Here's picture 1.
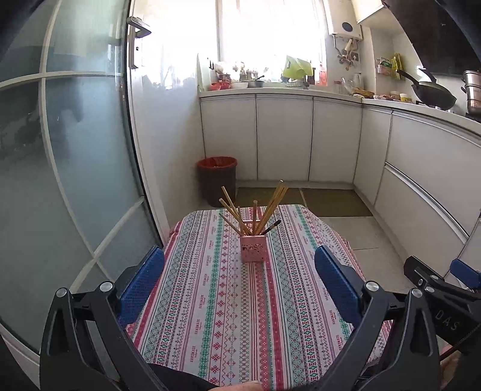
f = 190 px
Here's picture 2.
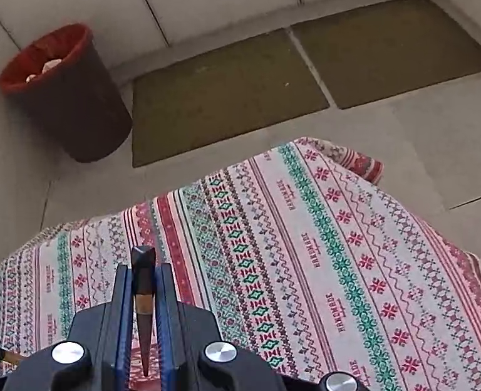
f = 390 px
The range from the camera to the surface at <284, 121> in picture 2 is 88.1 cm.
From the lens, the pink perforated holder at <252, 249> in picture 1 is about 49.3 cm away.
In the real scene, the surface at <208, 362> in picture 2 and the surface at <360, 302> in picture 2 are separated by 31.2 cm, point to point.
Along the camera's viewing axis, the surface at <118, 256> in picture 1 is 37.5 cm out.
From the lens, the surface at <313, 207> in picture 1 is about 122.2 cm away.
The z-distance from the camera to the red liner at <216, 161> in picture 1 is 134.0 cm.
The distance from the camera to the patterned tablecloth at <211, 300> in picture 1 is 40.5 cm.
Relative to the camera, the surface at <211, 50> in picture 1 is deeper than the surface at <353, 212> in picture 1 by 18.2 cm.
